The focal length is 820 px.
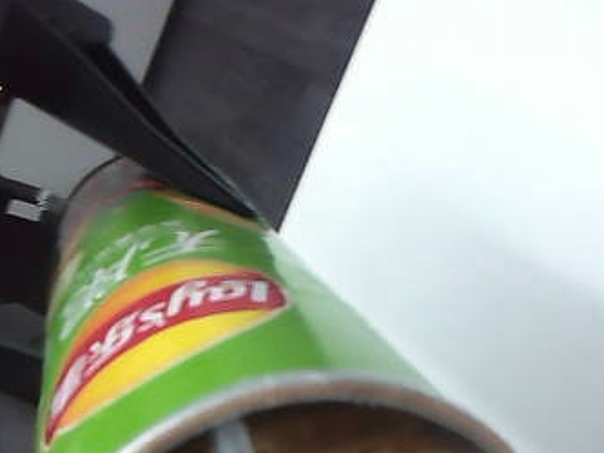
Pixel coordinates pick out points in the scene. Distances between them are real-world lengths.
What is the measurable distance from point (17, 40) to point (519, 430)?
249mm

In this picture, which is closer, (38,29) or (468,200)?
(38,29)

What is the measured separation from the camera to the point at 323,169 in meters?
0.578

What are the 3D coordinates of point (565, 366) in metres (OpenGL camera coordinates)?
(0.109, -0.058, -0.337)

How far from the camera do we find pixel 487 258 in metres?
0.401

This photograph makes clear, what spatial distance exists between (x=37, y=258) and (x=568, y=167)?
0.774 ft

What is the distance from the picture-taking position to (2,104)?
24.2 centimetres

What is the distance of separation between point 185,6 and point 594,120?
3.265 metres

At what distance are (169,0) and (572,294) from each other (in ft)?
10.382

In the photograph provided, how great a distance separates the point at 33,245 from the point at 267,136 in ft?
7.252

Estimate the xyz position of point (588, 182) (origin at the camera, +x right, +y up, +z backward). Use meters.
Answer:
(0.125, 0.019, -0.361)

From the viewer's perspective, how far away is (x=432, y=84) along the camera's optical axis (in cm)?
49.4

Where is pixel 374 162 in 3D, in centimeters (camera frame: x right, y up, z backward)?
(4.6, 4.0, -52.1)

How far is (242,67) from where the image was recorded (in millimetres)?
2780

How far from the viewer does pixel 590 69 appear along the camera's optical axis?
0.384m

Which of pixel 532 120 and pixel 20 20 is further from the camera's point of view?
pixel 532 120

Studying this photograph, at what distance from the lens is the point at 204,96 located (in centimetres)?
304.8

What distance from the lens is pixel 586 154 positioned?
36.8 centimetres

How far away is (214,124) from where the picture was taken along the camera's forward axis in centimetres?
286.5

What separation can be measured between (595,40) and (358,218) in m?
0.182

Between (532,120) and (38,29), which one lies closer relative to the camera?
(38,29)
